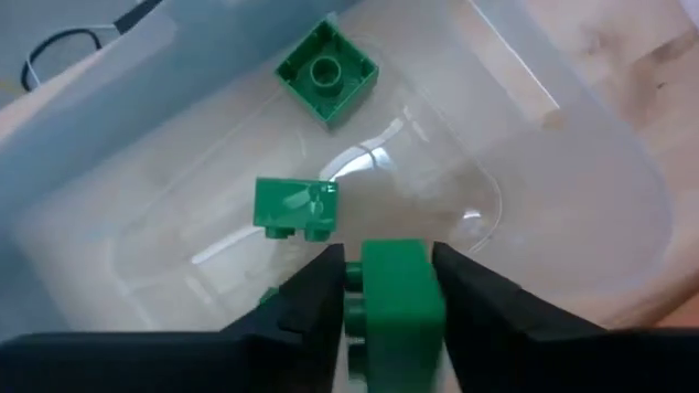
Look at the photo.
The estimated distance from the green block @ <399, 295> to pixel <474, 254> is 4.2 inches.
The green block @ <399, 295> has a depth from the camera of 3.4 inches.
By my estimate, pixel <316, 177> is 7.1 inches from the camera.
The estimated depth of pixel <423, 206> from the camera is 7.0 inches.
Looking at pixel <413, 306> and pixel <474, 254>, the one further back is pixel <474, 254>.
Measured from the camera, pixel <374, 76> is 6.2 inches away.
Relative to the camera, pixel <57, 203> sits at a depth of 7.1 inches.
The distance between the lens and pixel <141, 119> is 6.8 inches.
